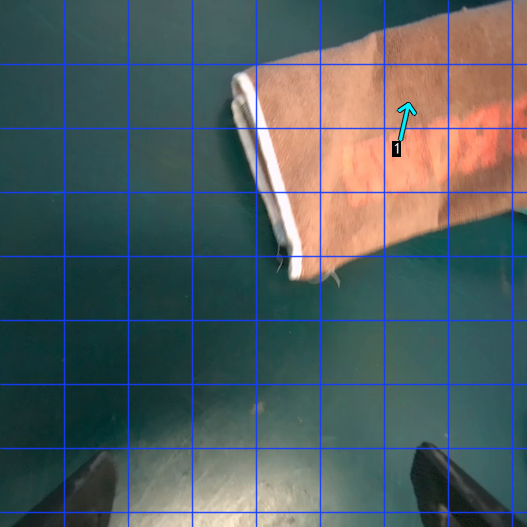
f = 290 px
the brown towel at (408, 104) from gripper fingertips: 20.5 cm
